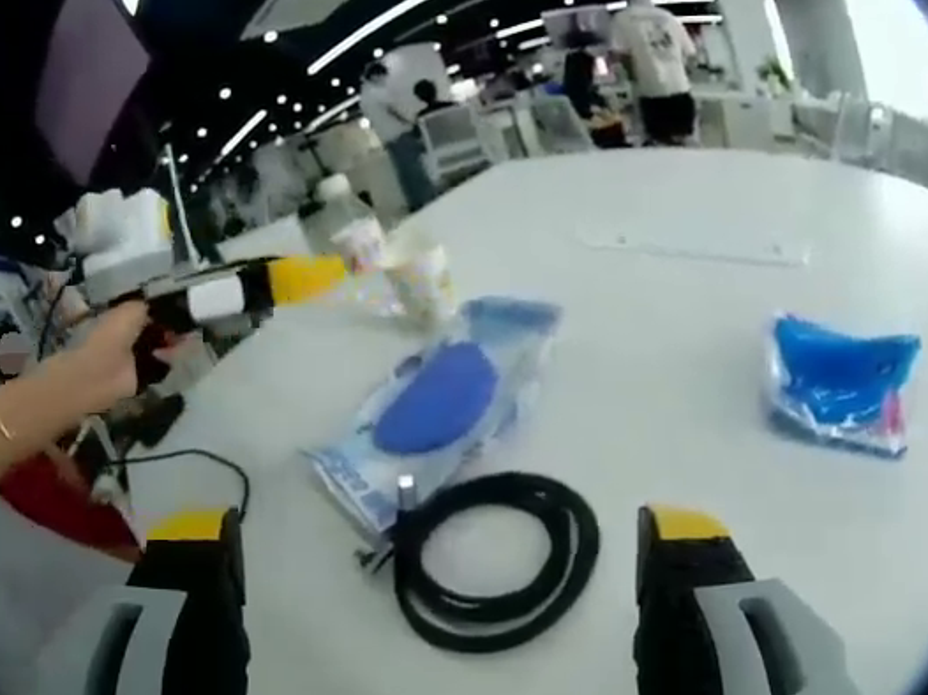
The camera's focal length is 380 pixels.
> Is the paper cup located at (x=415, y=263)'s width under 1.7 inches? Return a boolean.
False
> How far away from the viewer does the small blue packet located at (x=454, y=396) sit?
The depth is 10.7 inches.
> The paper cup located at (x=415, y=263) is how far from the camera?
13.5 inches from the camera.
